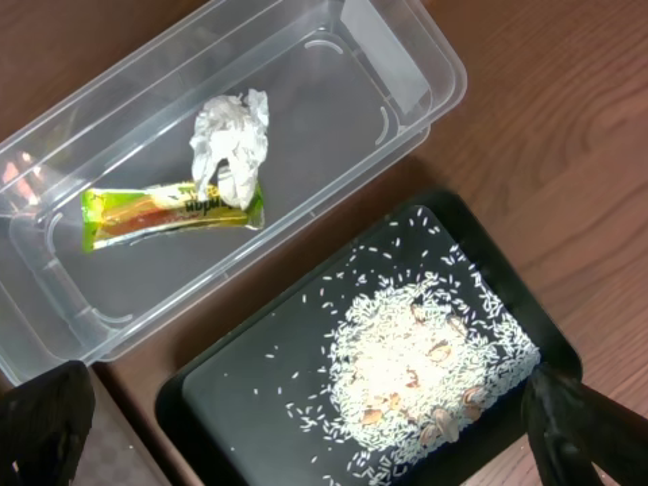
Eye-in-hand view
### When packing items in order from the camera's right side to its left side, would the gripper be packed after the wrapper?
no

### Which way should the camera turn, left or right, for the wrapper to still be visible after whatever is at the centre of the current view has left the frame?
left

